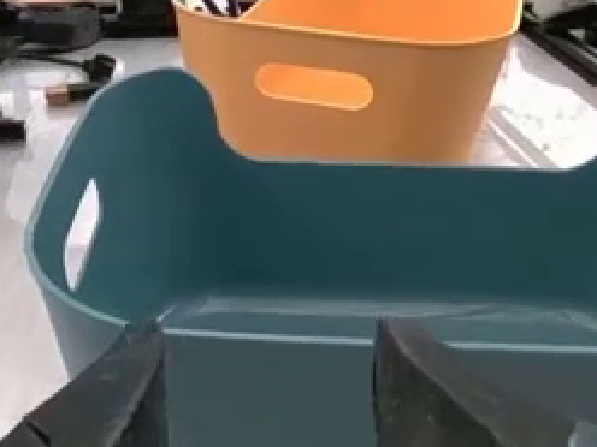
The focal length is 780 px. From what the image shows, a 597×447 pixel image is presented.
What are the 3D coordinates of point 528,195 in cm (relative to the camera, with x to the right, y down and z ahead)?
(10.1, -1.2, 36.2)

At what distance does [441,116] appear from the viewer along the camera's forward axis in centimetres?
39.9

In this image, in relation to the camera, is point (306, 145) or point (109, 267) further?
point (306, 145)

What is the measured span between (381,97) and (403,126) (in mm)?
20

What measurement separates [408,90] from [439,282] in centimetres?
9.3

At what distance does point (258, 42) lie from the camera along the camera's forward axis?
38.6 cm

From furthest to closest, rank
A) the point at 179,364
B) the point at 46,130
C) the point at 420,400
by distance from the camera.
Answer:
the point at 46,130 > the point at 179,364 > the point at 420,400

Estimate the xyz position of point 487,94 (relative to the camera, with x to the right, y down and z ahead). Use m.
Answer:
(0.094, -0.065, 0.412)

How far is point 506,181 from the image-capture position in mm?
359

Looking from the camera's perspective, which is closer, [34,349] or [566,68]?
[34,349]

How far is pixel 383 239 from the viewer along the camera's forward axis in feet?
1.210

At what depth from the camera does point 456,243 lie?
371mm

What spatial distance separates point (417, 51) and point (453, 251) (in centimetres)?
9.4

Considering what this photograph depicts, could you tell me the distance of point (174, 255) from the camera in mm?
353

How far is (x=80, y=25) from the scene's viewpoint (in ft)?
1.475

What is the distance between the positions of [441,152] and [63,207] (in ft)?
0.751

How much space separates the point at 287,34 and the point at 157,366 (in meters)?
0.308

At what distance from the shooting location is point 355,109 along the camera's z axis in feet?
1.296

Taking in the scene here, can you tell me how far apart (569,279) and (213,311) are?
16.7cm

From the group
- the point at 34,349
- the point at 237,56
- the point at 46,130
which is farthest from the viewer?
the point at 46,130

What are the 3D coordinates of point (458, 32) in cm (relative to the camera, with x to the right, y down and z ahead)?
(10.9, -13.3, 56.4)

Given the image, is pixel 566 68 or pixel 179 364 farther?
pixel 566 68

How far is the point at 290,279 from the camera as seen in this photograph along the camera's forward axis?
0.376 metres
